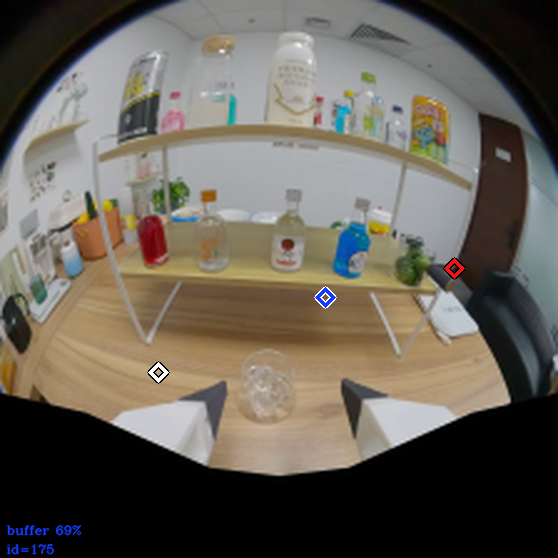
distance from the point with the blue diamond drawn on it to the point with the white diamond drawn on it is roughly 15.1 inches
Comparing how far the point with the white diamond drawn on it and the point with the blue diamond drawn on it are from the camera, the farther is the point with the blue diamond drawn on it.
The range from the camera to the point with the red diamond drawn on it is 93.8 inches.
